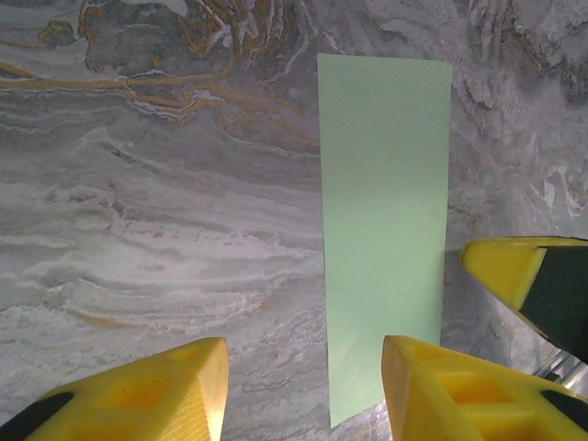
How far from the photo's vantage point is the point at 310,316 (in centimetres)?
18.0

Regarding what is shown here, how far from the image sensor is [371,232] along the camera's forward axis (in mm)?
197

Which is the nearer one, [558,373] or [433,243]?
[433,243]

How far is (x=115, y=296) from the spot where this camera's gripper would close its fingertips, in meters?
0.072

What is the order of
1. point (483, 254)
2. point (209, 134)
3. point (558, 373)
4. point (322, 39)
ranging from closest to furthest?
point (209, 134) → point (322, 39) → point (483, 254) → point (558, 373)

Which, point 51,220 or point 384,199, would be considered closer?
point 51,220

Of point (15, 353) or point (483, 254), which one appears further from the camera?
point (483, 254)

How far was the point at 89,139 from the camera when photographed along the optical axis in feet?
0.367

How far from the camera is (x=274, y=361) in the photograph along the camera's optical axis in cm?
17.1

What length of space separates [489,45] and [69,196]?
0.257m

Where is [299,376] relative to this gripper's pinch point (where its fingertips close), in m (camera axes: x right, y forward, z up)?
(-0.001, 0.090, -0.044)

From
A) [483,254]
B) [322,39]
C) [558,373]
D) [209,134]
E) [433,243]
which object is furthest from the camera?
[558,373]

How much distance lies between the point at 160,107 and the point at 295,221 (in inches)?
2.90

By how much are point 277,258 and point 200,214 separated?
42 millimetres

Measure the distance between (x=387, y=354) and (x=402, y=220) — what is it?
132 millimetres

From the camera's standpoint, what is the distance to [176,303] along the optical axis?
13.8 cm

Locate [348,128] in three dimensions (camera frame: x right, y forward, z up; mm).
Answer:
(24, 174, 45)

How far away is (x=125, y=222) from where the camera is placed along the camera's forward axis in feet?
0.400

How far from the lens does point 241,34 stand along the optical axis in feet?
0.442

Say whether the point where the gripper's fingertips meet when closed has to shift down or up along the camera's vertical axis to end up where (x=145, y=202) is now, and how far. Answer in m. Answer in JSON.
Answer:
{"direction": "up", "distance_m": 0.041}

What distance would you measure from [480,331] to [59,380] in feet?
0.965

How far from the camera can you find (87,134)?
11.1 centimetres

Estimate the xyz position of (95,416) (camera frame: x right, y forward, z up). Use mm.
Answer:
(-33, 59, -32)

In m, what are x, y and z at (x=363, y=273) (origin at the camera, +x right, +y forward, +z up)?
(0.036, 0.199, -0.029)

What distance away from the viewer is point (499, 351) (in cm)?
32.9

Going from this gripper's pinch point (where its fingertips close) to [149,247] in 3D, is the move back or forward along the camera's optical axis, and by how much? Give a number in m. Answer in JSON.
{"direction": "forward", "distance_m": 0.035}

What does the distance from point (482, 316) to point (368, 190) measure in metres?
0.183
